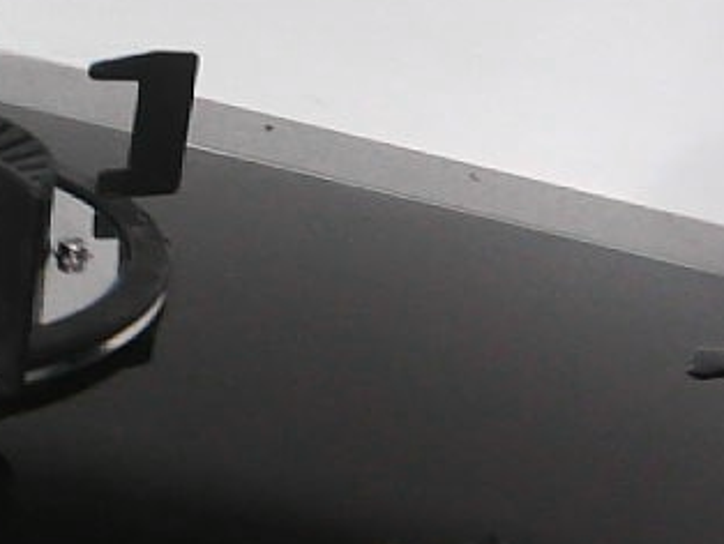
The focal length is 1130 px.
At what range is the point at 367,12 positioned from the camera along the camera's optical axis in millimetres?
545

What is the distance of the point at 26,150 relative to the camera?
0.343 meters

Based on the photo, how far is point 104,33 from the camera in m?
0.561

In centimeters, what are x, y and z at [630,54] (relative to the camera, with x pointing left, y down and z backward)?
(-12.9, -10.4, -54.0)

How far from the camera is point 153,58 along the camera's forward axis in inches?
14.40

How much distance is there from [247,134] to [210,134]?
19mm

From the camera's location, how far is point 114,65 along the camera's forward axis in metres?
0.360

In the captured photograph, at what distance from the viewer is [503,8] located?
1.766 feet

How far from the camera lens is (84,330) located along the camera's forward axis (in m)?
0.304

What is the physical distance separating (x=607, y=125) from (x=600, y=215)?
0.160 feet

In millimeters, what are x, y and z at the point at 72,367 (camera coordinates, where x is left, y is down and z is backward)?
(75, 25, -302)

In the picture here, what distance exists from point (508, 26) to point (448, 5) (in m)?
0.030

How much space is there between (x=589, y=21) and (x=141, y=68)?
0.252 m

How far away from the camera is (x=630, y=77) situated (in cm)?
54.4

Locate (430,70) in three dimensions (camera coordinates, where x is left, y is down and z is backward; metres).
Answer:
(-0.033, -0.098, -0.553)

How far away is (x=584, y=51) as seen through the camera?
0.542 metres

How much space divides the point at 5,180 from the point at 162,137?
135mm
